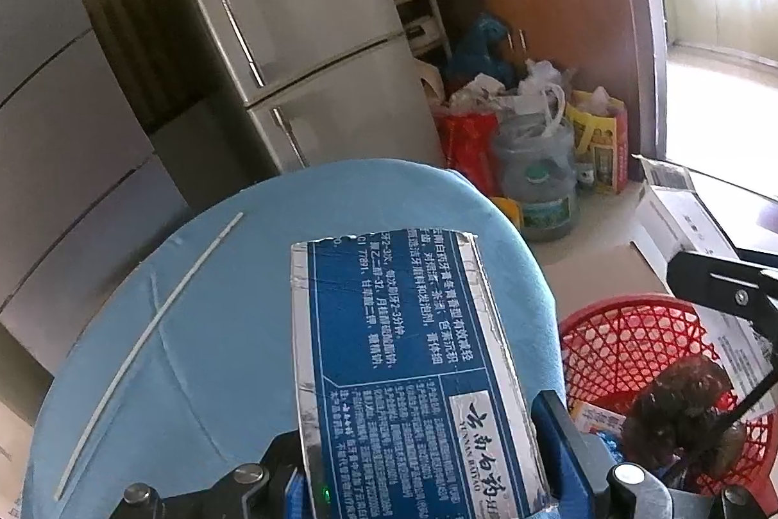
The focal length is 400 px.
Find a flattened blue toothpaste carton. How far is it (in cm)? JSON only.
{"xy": [408, 395], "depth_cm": 9.0}
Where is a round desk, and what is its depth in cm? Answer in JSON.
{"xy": [210, 356], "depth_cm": 38.7}
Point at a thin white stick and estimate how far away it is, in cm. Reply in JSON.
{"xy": [138, 346], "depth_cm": 44.3}
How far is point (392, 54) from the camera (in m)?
0.958
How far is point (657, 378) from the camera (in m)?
0.323
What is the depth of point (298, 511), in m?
0.073
